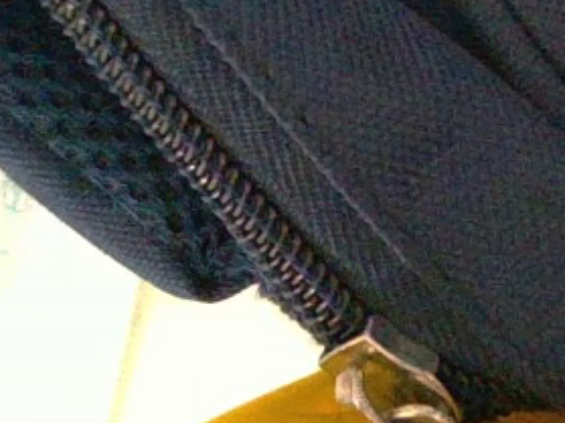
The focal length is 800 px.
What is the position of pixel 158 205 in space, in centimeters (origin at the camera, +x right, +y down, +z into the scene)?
(-1.4, -0.1, 9.8)

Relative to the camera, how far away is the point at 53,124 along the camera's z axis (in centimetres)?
9.9

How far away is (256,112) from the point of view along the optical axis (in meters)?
0.083

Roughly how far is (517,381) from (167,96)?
47mm

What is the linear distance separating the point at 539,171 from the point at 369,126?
0.019 metres

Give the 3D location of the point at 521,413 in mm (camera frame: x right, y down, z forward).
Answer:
(24, 20, 79)

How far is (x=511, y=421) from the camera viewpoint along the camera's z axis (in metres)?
0.077

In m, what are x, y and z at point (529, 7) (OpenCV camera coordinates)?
(0.028, -0.024, 0.088)

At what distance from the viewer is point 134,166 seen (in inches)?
3.89

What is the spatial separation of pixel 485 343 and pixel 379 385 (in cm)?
1.2

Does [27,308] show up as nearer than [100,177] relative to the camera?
No

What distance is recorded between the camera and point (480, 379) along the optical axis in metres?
0.079

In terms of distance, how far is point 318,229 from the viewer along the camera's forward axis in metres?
0.082

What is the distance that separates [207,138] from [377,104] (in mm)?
18

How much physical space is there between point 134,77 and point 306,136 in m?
0.021

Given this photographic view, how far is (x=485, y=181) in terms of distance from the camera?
3.17 inches

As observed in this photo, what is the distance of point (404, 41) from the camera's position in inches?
3.35

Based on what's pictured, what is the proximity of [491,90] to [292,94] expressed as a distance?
0.072ft

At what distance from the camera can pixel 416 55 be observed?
85 millimetres
